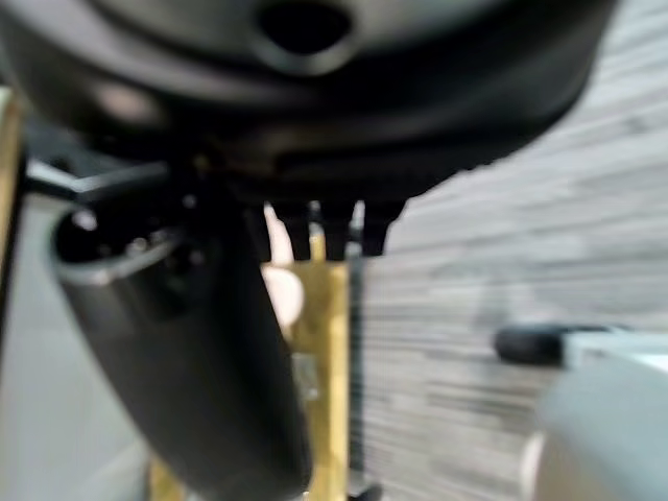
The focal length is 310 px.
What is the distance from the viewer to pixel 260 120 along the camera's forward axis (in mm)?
48

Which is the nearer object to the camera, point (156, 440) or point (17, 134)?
point (156, 440)

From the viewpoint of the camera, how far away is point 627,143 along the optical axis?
0.493 m

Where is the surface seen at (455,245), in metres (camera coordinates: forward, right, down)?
(0.638, 0.249, -0.030)

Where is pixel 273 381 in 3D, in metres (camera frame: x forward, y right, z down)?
(0.078, -0.015, 0.030)

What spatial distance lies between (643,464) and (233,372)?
0.202 metres

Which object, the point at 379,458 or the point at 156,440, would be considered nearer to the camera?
the point at 156,440

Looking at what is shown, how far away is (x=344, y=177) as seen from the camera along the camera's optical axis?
64mm

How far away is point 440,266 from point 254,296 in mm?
630

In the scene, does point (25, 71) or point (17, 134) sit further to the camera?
point (17, 134)

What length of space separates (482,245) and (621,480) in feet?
1.627

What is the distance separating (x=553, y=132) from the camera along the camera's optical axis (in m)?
0.559

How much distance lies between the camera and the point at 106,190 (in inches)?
2.14

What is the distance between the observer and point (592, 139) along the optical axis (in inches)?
20.59

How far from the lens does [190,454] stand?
74 millimetres

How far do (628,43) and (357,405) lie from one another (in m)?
0.843

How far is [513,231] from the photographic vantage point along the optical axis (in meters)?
0.577

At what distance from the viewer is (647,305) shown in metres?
0.455

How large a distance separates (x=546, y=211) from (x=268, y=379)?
62.4 cm

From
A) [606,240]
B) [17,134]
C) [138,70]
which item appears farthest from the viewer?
[606,240]

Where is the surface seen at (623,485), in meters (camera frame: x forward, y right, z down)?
(0.150, 0.143, 0.111)

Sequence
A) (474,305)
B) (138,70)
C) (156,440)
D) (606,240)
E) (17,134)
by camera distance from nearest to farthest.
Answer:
(138,70)
(156,440)
(17,134)
(606,240)
(474,305)

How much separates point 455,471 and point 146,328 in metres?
0.710
